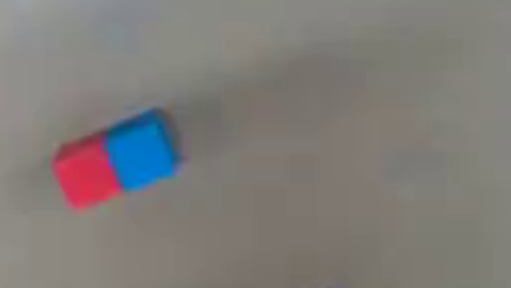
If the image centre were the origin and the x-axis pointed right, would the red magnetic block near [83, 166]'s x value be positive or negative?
negative
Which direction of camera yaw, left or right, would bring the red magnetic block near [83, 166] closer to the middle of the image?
left
